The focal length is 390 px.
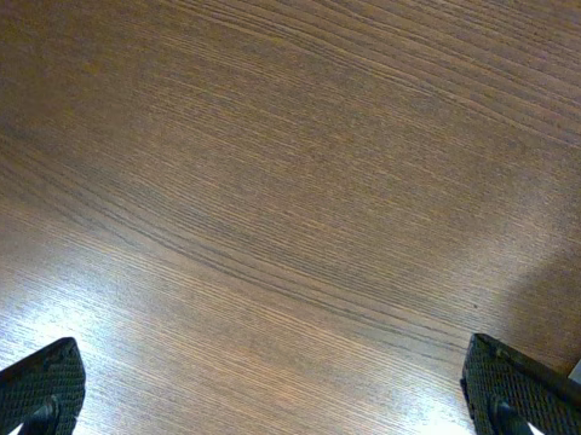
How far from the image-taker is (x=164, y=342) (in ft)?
1.000

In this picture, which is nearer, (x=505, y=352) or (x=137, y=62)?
(x=505, y=352)

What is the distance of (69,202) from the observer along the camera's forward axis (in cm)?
29.0

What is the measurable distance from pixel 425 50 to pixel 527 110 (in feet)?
0.245

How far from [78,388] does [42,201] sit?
9.81 inches

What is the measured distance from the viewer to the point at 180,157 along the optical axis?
276 mm

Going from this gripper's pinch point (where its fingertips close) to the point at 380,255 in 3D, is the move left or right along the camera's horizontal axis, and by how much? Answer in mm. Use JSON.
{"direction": "right", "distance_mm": 67}

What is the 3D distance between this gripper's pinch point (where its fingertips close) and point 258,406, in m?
0.243

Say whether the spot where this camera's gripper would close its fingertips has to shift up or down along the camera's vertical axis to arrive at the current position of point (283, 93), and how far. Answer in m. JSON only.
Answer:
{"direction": "up", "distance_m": 0.116}

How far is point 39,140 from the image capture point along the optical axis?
28.3cm

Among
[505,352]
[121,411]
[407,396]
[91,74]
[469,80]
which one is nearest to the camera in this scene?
[505,352]

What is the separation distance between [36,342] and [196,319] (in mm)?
142

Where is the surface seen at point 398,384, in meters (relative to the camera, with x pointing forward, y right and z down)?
(0.294, 0.080, 0.125)

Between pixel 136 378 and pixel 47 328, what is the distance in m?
0.084

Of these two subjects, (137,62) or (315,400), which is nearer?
(137,62)

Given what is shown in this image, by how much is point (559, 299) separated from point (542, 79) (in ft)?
0.479

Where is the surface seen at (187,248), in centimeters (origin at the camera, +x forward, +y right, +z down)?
(28.8, -7.7, 2.3)

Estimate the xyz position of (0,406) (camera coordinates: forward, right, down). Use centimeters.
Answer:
(6.6, -5.0, 3.3)

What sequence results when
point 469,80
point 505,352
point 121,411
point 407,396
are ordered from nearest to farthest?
point 505,352 < point 469,80 < point 407,396 < point 121,411

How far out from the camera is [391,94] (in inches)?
10.07

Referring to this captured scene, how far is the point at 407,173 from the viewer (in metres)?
0.264

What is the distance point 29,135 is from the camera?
283mm

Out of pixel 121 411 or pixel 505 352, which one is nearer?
pixel 505 352

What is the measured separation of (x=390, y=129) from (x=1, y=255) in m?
0.312

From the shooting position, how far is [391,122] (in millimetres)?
259

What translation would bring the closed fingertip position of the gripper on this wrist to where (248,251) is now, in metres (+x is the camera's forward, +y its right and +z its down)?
(0.189, -0.026, -0.009)

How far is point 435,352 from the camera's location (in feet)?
0.939
